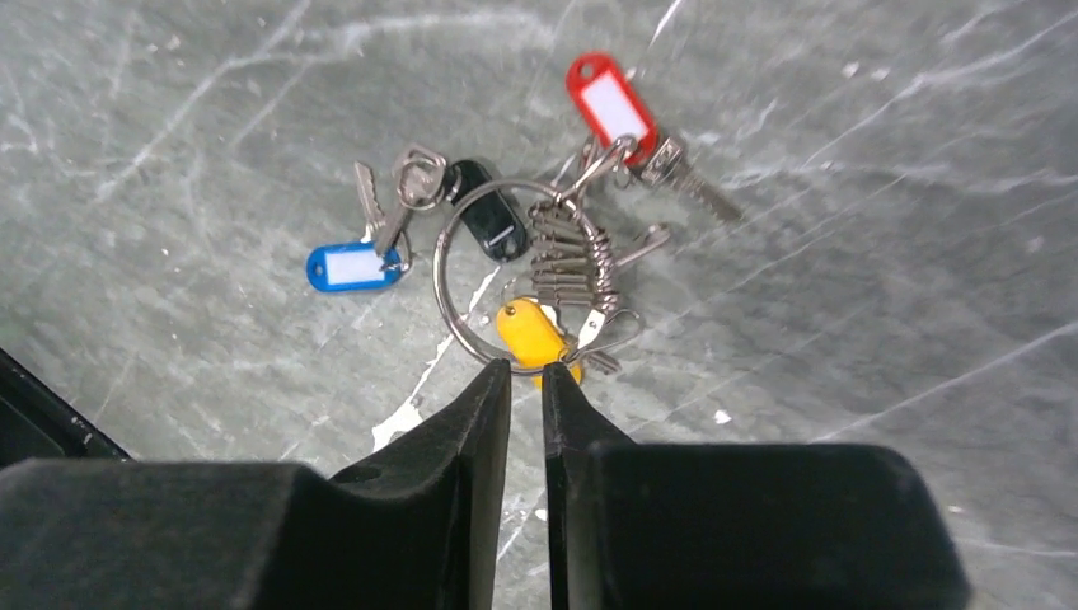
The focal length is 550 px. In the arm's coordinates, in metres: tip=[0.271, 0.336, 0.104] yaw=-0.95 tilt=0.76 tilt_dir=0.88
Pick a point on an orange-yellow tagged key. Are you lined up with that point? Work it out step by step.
Orange-yellow tagged key: pixel (529, 333)
Where the gripper would land, going straight down: (588, 316)
Gap right in the picture ≈ -0.026 m
Gap up in the picture ≈ -0.009 m
Picture right, in the arm's axes = (cos(yaw), sin(yaw)) = (cos(-0.95), sin(-0.95)) = (0.582, -0.813)
Picture up, in the arm's axes = (-sin(yaw), cos(yaw)) = (0.813, 0.582)
Move = gap right * picture right + gap up * picture up = -0.026 * (0.582, -0.813) + (-0.009) * (0.813, 0.582) = (-0.022, 0.016) m
New position = tip + move = (0.271, 0.336) + (-0.022, 0.016) = (0.249, 0.352) m
Distance to move = sqrt((-0.022)^2 + 0.016^2) = 0.027 m
Lined up (within 0.02 m)? 0.027 >= 0.02, so no
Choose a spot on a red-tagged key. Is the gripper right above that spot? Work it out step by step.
Red-tagged key: pixel (608, 102)
Where the gripper would land, going straight down: (588, 316)
Gap right in the picture ≈ 0.008 m
Gap up in the picture ≈ 0.088 m
Picture right, in the arm's axes = (cos(yaw), sin(yaw)) = (cos(-0.95), sin(-0.95)) = (0.582, -0.813)
Picture up, in the arm's axes = (-sin(yaw), cos(yaw)) = (0.813, 0.582)
Move = gap right * picture right + gap up * picture up = 0.008 * (0.582, -0.813) + 0.088 * (0.813, 0.582) = (0.076, 0.045) m
New position = tip + move = (0.271, 0.336) + (0.076, 0.045) = (0.347, 0.381) m
Distance to move = sqrt(0.076^2 + 0.045^2) = 0.088 m
Lined up (within 0.02 m)? 0.088 >= 0.02, so no
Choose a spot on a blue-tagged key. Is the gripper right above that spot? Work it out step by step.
Blue-tagged key: pixel (346, 266)
Where the gripper would land, going straight down: (588, 316)
Gap right in the picture ≈ -0.112 m
Gap up in the picture ≈ 0.020 m
Picture right, in the arm's axes = (cos(yaw), sin(yaw)) = (cos(-0.95), sin(-0.95)) = (0.582, -0.813)
Picture up, in the arm's axes = (-sin(yaw), cos(yaw)) = (0.813, 0.582)
Move = gap right * picture right + gap up * picture up = -0.112 * (0.582, -0.813) + 0.020 * (0.813, 0.582) = (-0.049, 0.103) m
New position = tip + move = (0.271, 0.336) + (-0.049, 0.103) = (0.222, 0.439) m
Distance to move = sqrt((-0.049)^2 + 0.103^2) = 0.114 m
Lined up (within 0.02 m)? 0.114 >= 0.02, so no
